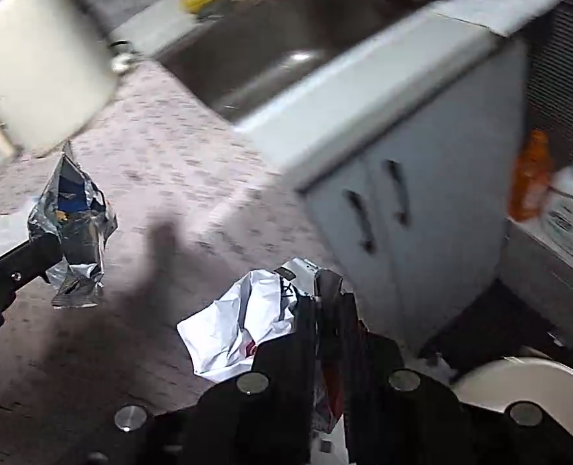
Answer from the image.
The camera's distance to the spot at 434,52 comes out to 15.1 inches.
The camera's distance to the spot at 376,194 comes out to 18.7 inches.
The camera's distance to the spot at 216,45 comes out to 25.9 inches.
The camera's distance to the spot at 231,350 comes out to 5.6 inches.
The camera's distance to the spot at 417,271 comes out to 26.9 inches.
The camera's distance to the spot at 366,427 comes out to 2.9 inches.
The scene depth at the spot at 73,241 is 8.5 inches.
